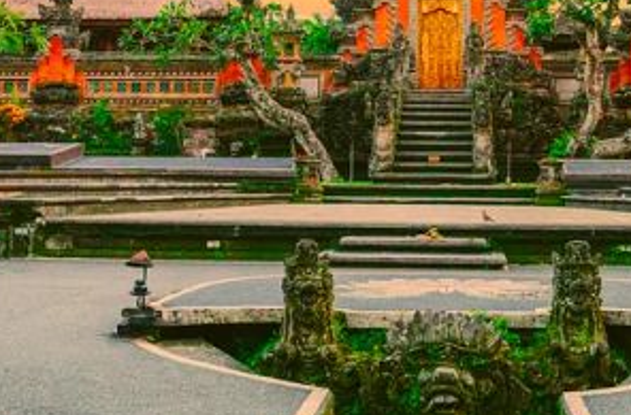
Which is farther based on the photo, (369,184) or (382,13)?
(382,13)

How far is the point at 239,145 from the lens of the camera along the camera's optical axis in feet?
65.7

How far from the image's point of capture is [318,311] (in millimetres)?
6864

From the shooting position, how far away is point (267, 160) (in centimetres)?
1874

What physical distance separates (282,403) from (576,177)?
10.6 m

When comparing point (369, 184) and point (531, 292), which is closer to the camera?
point (531, 292)

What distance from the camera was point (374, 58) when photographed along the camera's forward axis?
62.7 ft

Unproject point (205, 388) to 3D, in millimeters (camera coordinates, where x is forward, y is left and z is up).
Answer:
(6045, 679, -1142)

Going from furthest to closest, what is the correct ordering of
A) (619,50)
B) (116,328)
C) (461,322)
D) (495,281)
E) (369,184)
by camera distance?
(619,50) → (369,184) → (495,281) → (116,328) → (461,322)

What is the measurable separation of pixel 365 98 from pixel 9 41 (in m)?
11.5

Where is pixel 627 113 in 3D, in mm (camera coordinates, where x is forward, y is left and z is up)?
(18445, -6466, 1937)

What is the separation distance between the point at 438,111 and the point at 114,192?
6.97 metres

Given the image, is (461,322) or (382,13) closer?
(461,322)

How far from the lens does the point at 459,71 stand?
21.9 metres

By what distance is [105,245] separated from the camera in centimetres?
1236

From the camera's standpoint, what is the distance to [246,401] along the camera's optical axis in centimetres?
574

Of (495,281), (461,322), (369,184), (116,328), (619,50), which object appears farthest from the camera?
(619,50)

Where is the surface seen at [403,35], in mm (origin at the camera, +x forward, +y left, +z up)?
(20644, -2020, 3925)

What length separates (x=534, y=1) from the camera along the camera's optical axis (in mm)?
20683

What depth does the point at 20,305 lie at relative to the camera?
8.92 meters

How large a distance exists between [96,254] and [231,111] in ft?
27.2

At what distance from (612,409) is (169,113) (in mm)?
18285

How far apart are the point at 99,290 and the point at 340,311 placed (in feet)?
11.4
